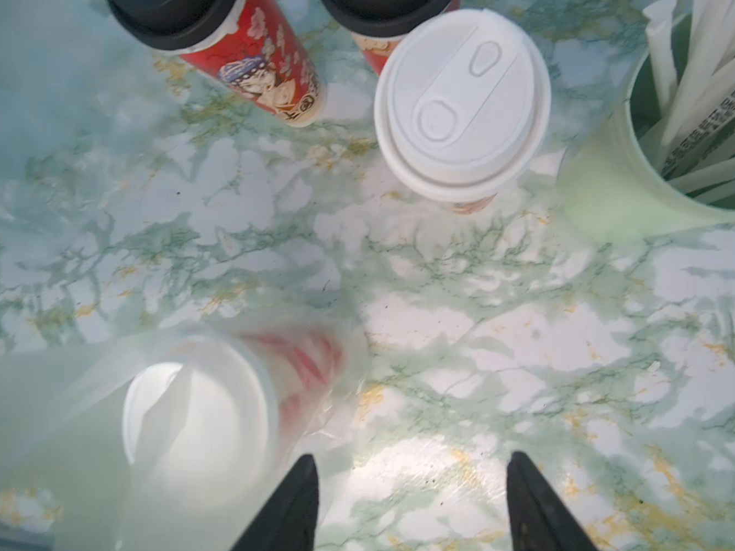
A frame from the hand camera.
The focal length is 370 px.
<question>If a divider were set up midway between the green straw cup located at (620, 202) and the free white-lid cup located at (463, 99), which compartment would the green straw cup located at (620, 202) end up in, from the camera's view: right or left?</question>
<answer>Right</answer>
<question>From this camera angle, which side of the green straw cup located at (620, 202) should you avoid searching to find the free white-lid cup located at (463, 99): left or right?</question>
<answer>Right</answer>
<question>If this photo were turned upside down, which would then appear lower in it: the free white-lid cup located at (463, 99) or the green straw cup located at (620, 202)?</question>
<answer>The free white-lid cup</answer>
